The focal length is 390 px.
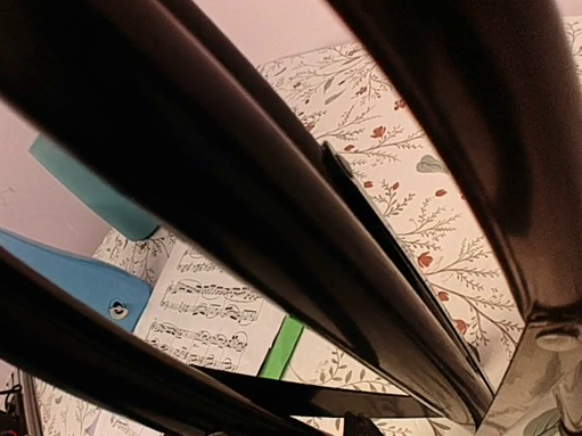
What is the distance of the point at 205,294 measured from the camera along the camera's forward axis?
0.360 meters

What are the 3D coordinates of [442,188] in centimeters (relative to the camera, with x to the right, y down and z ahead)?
(11.1, -2.2, 26.9)

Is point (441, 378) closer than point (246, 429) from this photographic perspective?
No

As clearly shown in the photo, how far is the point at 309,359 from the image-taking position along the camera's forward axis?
0.828ft

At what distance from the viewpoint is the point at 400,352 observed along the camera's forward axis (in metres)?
0.073

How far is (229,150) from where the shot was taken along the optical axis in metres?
0.041

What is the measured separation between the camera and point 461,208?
0.815 ft

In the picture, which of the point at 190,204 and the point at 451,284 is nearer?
the point at 190,204

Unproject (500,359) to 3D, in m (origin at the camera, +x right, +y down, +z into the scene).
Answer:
(0.112, 0.073, 0.176)

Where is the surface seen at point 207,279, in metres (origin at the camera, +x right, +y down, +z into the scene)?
(-0.081, 0.060, 0.370)

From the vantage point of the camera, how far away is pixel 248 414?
0.215 feet

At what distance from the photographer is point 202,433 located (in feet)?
0.194

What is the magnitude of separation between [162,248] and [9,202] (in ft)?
1.296

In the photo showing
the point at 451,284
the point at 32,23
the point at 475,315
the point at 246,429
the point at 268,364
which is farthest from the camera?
the point at 268,364

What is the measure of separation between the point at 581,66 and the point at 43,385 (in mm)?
784

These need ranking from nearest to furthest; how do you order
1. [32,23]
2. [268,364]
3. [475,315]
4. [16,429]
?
[32,23] → [475,315] → [268,364] → [16,429]

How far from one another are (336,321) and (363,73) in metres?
0.430

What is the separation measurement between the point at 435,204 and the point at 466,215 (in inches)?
1.09

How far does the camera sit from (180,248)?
44.2 centimetres

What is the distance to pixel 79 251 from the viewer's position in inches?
27.93

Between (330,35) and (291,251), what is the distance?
0.558 m

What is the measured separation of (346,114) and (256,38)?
32.3 cm

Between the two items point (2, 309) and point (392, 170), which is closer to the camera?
point (2, 309)
